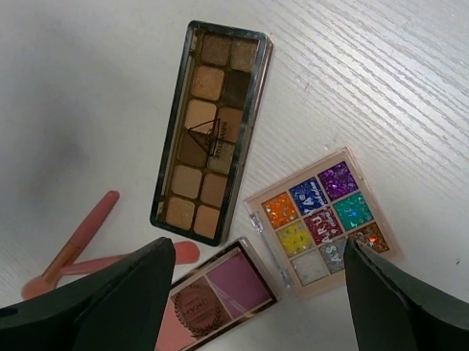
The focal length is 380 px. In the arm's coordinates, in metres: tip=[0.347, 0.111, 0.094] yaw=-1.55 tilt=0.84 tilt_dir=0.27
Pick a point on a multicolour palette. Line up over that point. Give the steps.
Multicolour palette: pixel (319, 222)
Spot straight below the gripper: (298, 224)
Gap right in the picture ≈ 0.013 m
Gap up in the picture ≈ 0.003 m
Picture right, in the arm's axes = (cos(yaw), sin(yaw)) = (cos(-1.55), sin(-1.55)) = (0.021, -1.000)
Picture up, in the arm's axes = (-sin(yaw), cos(yaw)) = (1.000, 0.021)
Move = gap right * picture right + gap up * picture up = 0.013 * (0.021, -1.000) + 0.003 * (1.000, 0.021) = (0.003, -0.013) m
New position = tip + move = (0.347, 0.111) + (0.003, -0.013) = (0.350, 0.098) m
Length of the move = sqrt(0.003^2 + (-0.013)^2) = 0.013 m
Lined up before the move (within 0.02 m)? 0.013 < 0.02, so yes
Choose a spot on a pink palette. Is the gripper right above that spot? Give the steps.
Pink palette: pixel (211, 301)
Spot straight below the gripper: (298, 224)
Gap right in the picture ≈ -0.057 m
Gap up in the picture ≈ -0.053 m
Picture right, in the arm's axes = (cos(yaw), sin(yaw)) = (cos(-1.55), sin(-1.55)) = (0.021, -1.000)
Picture up, in the arm's axes = (-sin(yaw), cos(yaw)) = (1.000, 0.021)
Move = gap right * picture right + gap up * picture up = -0.057 * (0.021, -1.000) + (-0.053) * (1.000, 0.021) = (-0.054, 0.056) m
New position = tip + move = (0.347, 0.111) + (-0.054, 0.056) = (0.293, 0.167) m
Length of the move = sqrt((-0.054)^2 + 0.056^2) = 0.078 m
Lined up (within 0.02 m)? 0.078 >= 0.02, so no
